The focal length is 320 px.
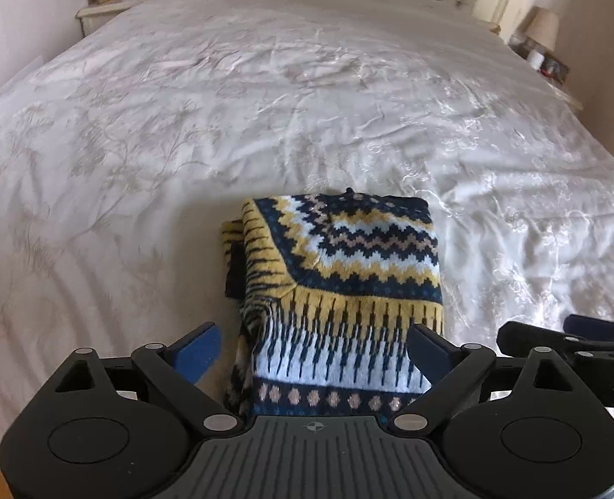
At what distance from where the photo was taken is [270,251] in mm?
274

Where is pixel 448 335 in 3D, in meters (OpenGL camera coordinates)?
(0.146, -0.089, -0.301)

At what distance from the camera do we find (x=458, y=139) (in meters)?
0.52

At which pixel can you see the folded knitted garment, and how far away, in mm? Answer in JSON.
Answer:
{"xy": [340, 285], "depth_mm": 280}

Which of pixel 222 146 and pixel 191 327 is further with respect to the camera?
pixel 222 146

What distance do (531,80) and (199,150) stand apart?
124.4 centimetres

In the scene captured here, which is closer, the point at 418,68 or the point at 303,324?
the point at 303,324

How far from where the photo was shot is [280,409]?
21.8 cm

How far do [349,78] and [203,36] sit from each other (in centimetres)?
39.1

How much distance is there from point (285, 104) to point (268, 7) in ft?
2.20

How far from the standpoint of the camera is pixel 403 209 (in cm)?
35.2

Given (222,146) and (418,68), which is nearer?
(222,146)

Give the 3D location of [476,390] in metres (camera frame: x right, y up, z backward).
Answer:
(0.046, -0.038, -0.073)

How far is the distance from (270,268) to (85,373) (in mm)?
191

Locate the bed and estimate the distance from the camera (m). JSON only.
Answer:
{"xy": [274, 116], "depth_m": 0.468}

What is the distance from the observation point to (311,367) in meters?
0.24

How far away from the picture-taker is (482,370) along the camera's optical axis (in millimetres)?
77

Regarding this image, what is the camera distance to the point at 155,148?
1.277 ft

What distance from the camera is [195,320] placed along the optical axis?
0.885 ft
